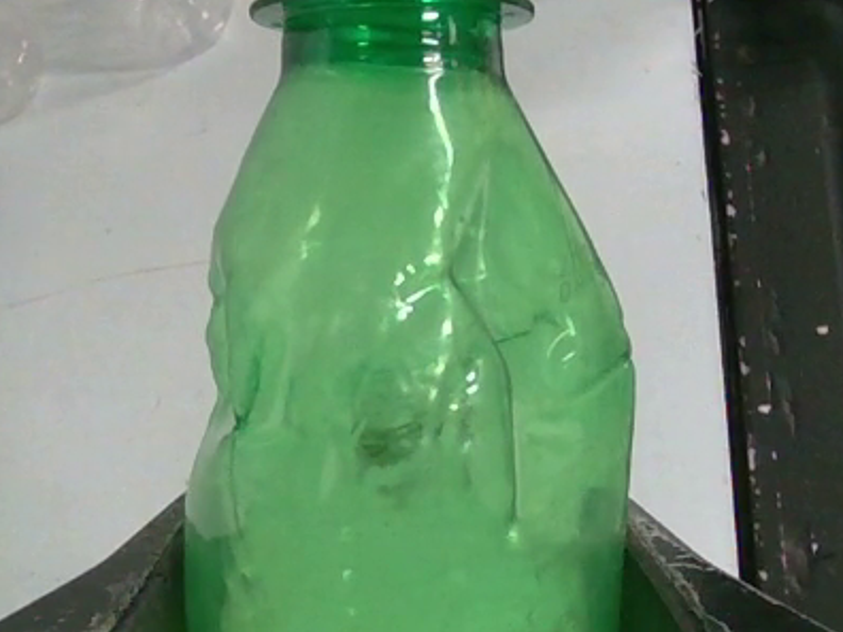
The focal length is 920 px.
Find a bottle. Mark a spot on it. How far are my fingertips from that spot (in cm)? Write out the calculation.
Where the fingertips would meet: pixel (414, 504), depth ≈ 14.9 cm
Bottle: pixel (405, 479), depth ≈ 9.2 cm
Forward = object depth - fingertip depth = 9.2 - 14.9 = -5.7 cm
Right of the fingertips ≈ 0.0 cm
Down from the fingertips ≈ -0.9 cm
Total distance = sqrt(forward^2 + right^2 + down^2) = sqrt((-5.7)^2 + 0.0^2 + (-0.9)^2) = 5.8 cm
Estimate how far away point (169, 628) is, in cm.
10.1
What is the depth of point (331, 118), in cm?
9.8
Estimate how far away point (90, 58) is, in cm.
46.2
